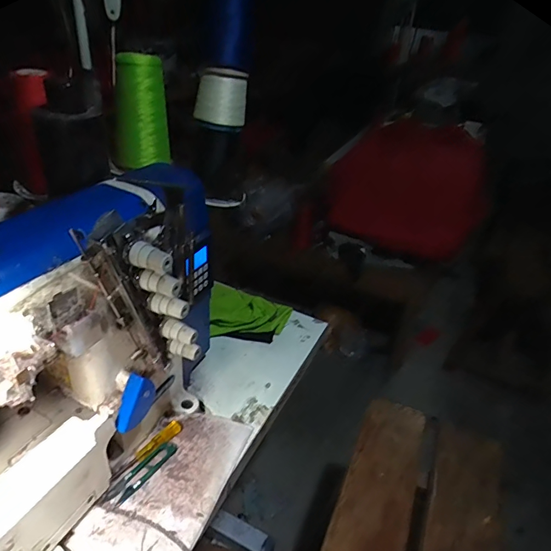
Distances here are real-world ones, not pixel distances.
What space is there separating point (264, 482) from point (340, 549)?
0.649 m

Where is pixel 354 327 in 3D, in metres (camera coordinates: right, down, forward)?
(0.328, 0.216, 1.788)

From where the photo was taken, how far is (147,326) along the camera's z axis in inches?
18.38

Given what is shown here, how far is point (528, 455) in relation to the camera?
1.369 m

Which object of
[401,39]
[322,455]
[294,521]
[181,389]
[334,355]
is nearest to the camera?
[181,389]

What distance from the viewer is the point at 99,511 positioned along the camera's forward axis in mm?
485

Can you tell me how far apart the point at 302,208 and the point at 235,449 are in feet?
3.999

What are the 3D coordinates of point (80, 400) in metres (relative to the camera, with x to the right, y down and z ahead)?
(-0.220, 0.141, 0.483)

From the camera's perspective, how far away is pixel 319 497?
1.278 metres

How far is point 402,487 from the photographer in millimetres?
758

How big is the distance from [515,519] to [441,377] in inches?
19.83

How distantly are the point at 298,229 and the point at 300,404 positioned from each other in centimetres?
64.6

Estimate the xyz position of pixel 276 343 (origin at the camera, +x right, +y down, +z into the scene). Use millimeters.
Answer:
(2, 119, 756)

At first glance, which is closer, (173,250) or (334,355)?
(173,250)

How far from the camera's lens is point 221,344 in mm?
725

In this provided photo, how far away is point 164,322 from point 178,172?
0.181 meters

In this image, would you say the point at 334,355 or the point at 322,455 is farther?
the point at 334,355

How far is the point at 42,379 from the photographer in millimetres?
497

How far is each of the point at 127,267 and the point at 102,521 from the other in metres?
0.296

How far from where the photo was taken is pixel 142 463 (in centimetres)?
53.9

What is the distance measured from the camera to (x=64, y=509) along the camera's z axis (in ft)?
1.469

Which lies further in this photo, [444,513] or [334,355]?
[334,355]

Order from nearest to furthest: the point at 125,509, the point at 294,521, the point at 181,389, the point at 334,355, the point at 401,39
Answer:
the point at 125,509 < the point at 181,389 < the point at 294,521 < the point at 334,355 < the point at 401,39
